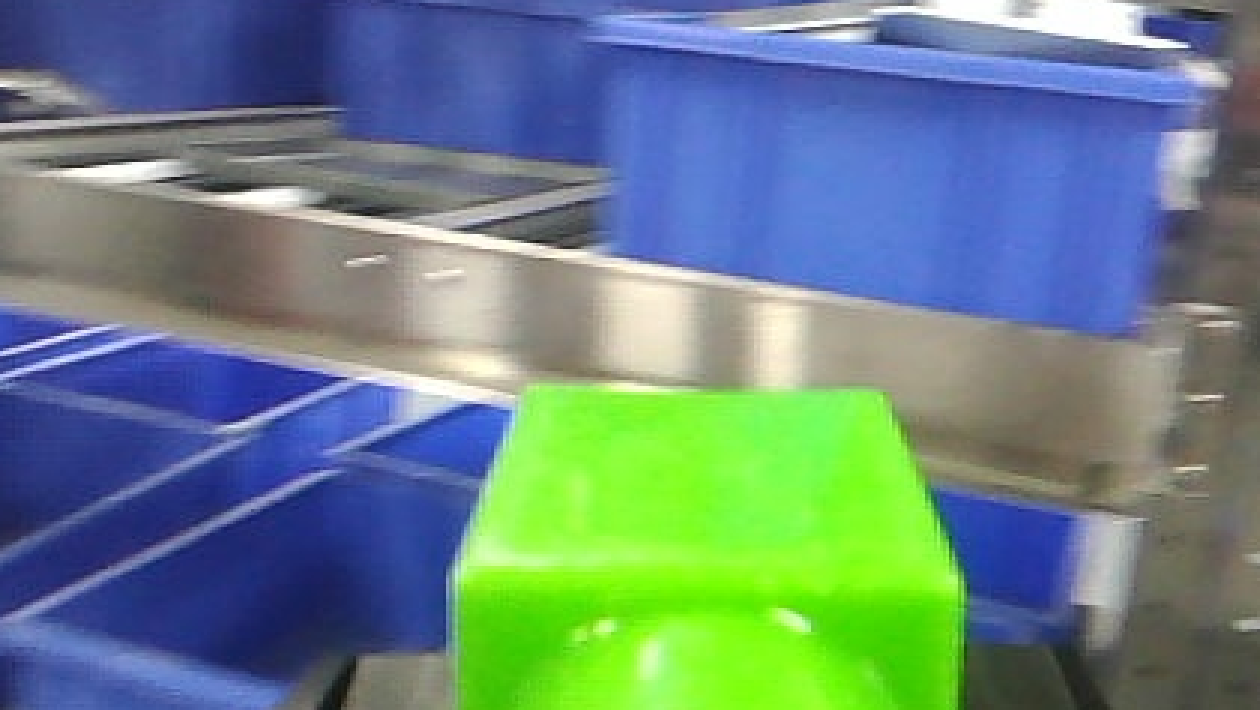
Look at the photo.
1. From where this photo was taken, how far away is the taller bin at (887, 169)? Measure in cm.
88.8 centimetres
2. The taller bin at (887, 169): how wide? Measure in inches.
6.1 inches
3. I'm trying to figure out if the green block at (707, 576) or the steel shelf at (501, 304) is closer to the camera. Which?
The green block
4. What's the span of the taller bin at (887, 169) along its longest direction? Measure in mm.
331 millimetres
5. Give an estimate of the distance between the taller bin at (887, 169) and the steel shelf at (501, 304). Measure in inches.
10.2 inches
